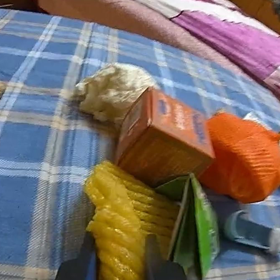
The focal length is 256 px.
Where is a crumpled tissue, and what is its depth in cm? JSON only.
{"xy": [114, 87], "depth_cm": 17.9}
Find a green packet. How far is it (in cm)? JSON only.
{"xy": [194, 229], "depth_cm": 12.3}
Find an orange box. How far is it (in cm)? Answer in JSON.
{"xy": [165, 138], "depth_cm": 14.0}
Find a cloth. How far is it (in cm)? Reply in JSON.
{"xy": [2, 170], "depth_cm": 14.6}
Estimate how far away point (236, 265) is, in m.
0.16
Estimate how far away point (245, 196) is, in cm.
15.2
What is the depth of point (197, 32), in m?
0.78
